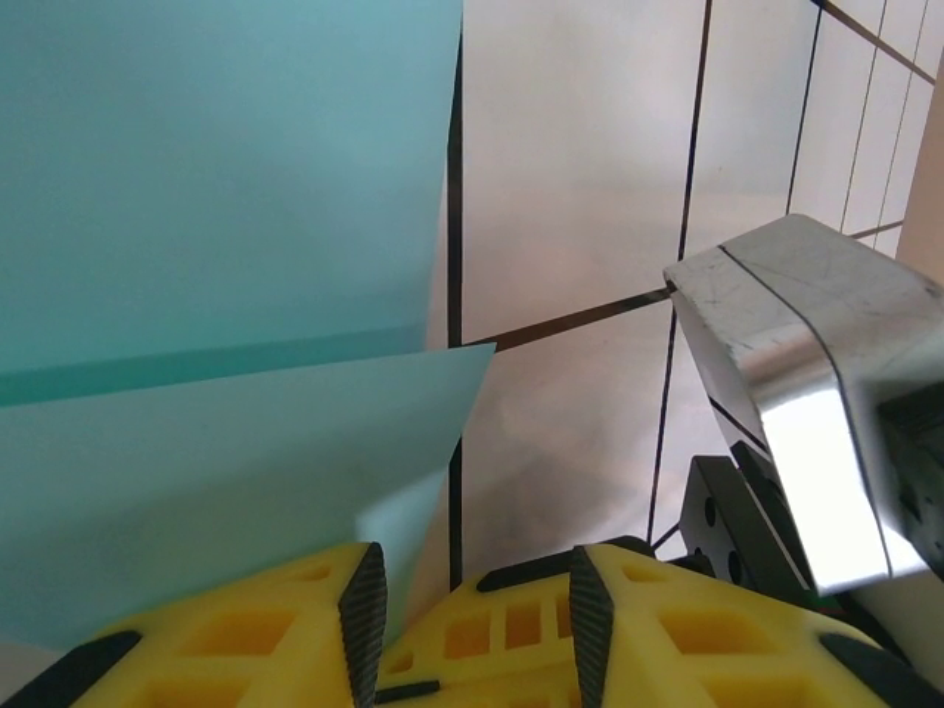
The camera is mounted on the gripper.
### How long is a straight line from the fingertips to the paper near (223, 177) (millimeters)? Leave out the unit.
70

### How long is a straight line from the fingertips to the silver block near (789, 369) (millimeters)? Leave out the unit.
56

